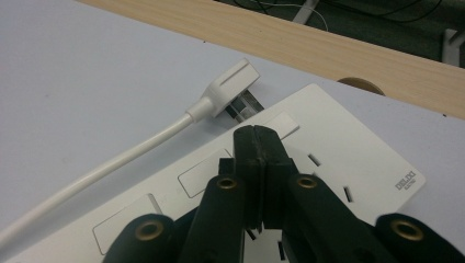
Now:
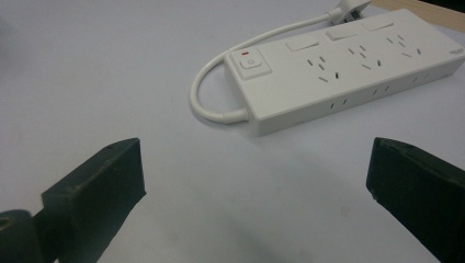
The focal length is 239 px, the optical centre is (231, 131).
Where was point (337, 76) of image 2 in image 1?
out of view
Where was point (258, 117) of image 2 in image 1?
out of view
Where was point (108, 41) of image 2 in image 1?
out of view
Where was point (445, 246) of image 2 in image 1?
on the gripper
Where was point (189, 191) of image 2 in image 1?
out of view
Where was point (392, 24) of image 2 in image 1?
[297, 129]
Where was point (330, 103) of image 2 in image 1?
out of view
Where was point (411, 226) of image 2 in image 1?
on the gripper
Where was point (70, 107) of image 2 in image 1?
out of view
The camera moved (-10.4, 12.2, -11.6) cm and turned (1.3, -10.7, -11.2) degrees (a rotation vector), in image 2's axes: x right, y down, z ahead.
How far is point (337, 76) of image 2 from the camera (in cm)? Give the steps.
Match in image 1: out of view, so can't triangulate
Estimated depth ≈ 20.7 cm
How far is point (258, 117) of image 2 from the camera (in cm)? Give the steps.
Match in image 1: out of view, so can't triangulate
Estimated depth ≈ 18.6 cm
